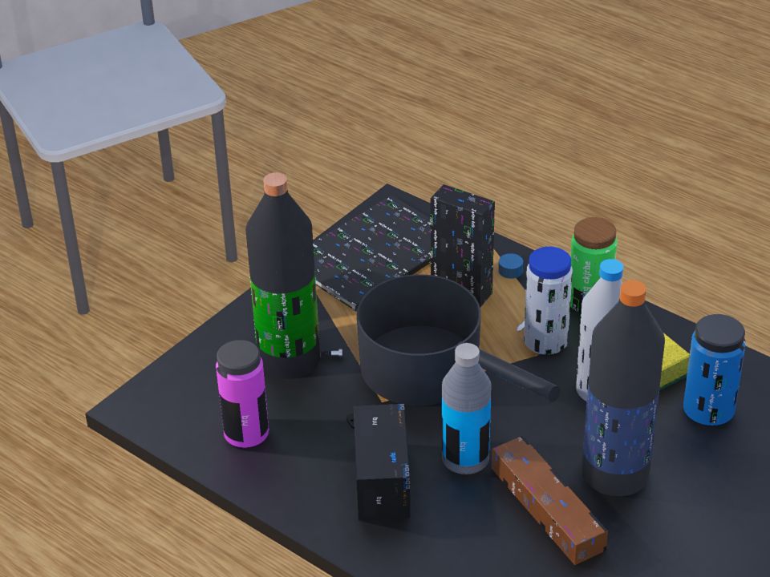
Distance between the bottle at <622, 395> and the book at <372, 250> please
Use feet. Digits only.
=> 2.0
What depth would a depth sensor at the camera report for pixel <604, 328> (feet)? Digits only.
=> 6.6
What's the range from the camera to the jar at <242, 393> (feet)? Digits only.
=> 7.0
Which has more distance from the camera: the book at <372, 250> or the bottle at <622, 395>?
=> book
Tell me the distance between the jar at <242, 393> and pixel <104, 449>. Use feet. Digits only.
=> 4.8
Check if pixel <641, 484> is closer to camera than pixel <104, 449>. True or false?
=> True
